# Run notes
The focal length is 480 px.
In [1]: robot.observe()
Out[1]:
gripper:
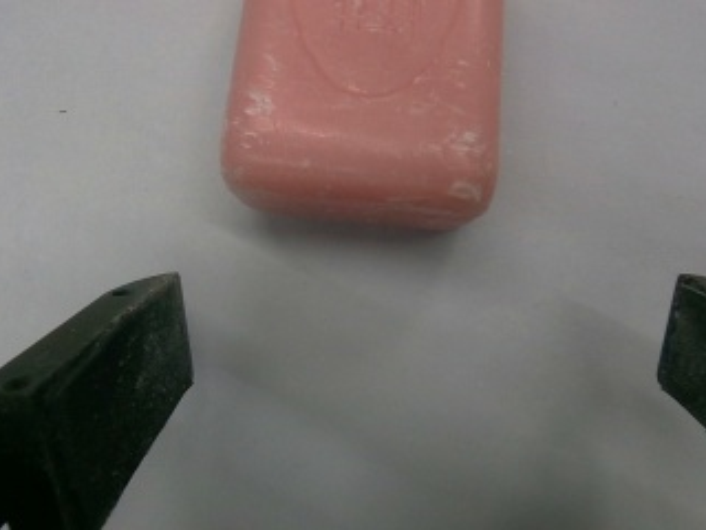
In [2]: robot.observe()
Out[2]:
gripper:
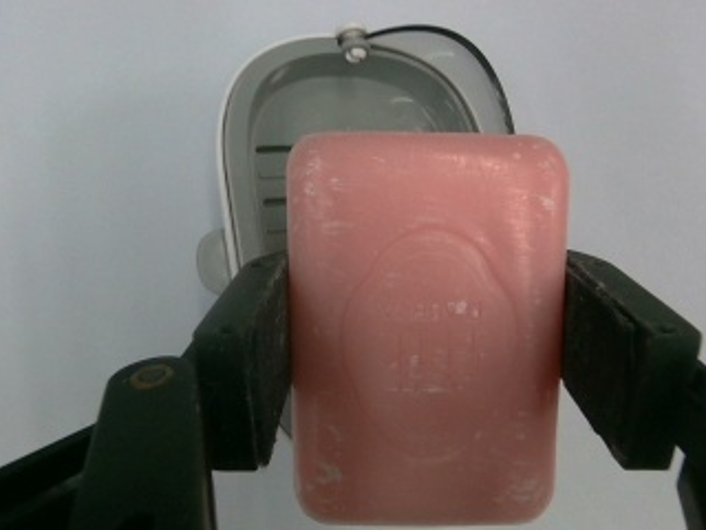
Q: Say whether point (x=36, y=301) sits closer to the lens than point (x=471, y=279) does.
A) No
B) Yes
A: A
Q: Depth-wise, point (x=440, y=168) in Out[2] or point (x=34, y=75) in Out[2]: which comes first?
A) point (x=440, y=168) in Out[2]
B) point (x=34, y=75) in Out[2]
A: A
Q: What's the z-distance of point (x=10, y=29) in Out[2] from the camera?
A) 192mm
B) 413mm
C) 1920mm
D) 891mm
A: A
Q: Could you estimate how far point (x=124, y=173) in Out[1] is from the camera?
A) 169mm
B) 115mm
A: B
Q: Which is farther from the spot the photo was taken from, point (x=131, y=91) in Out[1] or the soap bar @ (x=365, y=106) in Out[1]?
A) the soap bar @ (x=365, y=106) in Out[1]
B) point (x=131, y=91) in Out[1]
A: B
